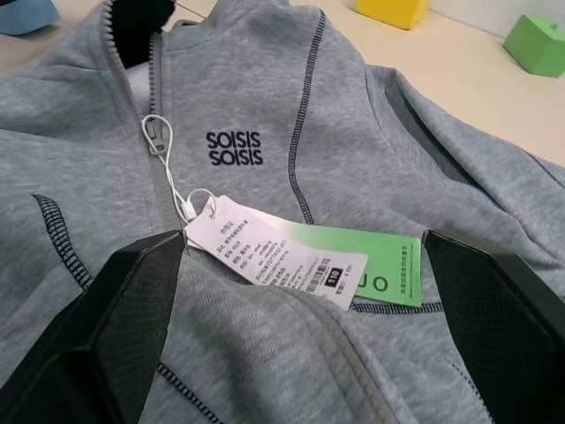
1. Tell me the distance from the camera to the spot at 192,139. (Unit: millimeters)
205
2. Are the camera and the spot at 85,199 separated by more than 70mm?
yep
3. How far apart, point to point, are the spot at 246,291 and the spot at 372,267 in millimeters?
70
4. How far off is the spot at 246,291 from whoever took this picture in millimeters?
136
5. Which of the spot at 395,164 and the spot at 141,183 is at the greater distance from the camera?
spot at 395,164
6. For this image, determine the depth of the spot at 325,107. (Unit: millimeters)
239
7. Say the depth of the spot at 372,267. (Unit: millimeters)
173
